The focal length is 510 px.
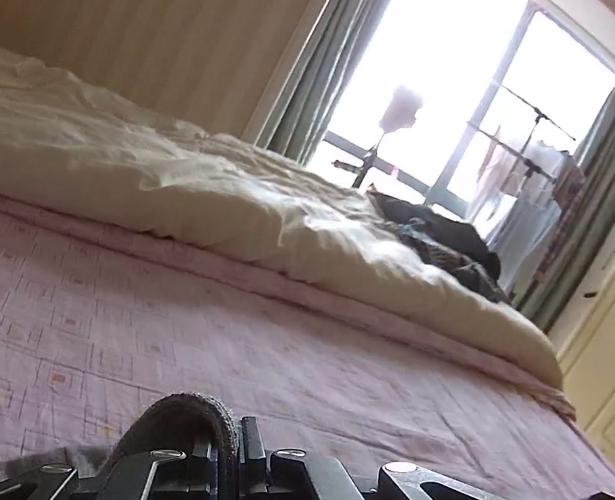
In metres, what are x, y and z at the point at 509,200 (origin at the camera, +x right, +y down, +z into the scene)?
(0.994, -0.263, 2.339)

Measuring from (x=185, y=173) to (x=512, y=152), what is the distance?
219.2 cm

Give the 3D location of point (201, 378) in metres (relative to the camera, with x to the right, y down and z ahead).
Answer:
(-0.093, 0.113, 0.427)

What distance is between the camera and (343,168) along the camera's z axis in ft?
7.991

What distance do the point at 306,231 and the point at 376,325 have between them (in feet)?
0.602

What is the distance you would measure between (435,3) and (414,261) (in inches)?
82.27

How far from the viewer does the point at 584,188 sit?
2.533 metres

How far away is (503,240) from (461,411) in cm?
190.7

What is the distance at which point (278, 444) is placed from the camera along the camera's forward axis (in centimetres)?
39.2

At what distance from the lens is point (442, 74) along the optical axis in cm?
256.8

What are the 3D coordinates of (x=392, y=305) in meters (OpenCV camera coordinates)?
(0.136, 0.086, 0.794)

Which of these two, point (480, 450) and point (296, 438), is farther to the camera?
point (480, 450)

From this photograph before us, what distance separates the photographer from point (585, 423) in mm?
1911

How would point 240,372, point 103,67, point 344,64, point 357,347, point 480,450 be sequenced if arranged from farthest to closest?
point 344,64, point 103,67, point 357,347, point 480,450, point 240,372

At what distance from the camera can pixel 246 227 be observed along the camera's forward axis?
0.674 m

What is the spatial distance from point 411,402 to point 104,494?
577mm

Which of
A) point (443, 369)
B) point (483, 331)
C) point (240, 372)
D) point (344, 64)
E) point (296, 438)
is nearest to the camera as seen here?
point (296, 438)

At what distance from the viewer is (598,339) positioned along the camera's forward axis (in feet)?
6.671

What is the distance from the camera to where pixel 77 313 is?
1.381ft

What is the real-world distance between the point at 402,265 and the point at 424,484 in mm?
781

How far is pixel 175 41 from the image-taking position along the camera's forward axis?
76.77 inches

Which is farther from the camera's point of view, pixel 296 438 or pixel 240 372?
pixel 240 372

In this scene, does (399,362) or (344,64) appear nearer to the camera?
(399,362)
